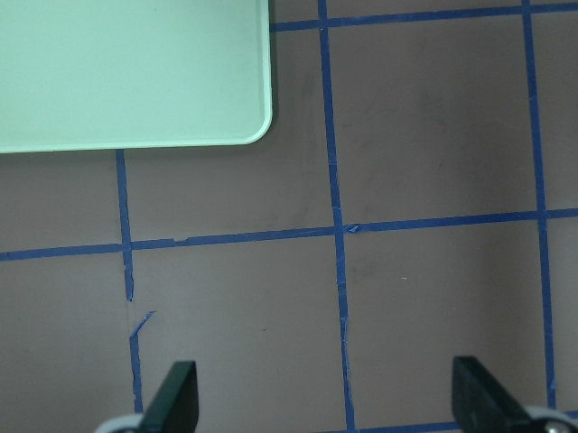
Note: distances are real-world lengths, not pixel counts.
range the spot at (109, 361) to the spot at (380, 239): 34.3 centimetres
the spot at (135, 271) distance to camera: 48.2 centimetres
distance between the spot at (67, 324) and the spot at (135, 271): 10.0 centimetres
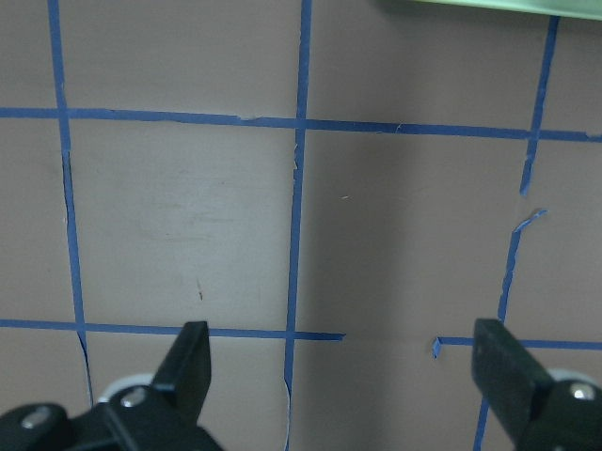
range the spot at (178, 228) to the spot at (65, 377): 23.4 centimetres
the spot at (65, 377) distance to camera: 51.5 centimetres
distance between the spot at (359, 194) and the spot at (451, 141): 10.8 centimetres
